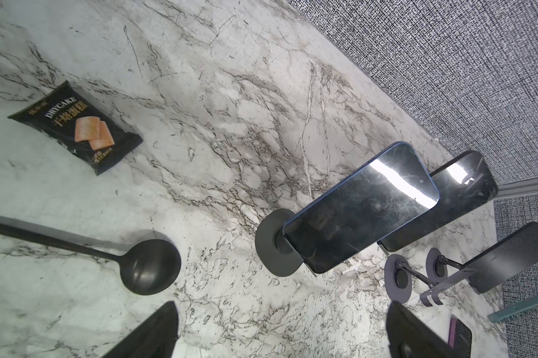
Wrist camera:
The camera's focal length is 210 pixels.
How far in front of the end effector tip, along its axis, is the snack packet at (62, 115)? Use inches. approx. 5.1 in
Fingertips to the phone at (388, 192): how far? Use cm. approx. 15.1 cm
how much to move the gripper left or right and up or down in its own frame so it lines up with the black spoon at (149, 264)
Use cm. 11.9 cm to the left, 5.6 cm down
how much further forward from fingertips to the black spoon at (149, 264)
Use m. approx. 0.083 m
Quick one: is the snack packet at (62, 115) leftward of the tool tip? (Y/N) Y
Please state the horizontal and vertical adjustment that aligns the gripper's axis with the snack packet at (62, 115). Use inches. 7.4 in to the left, 2.4 in up
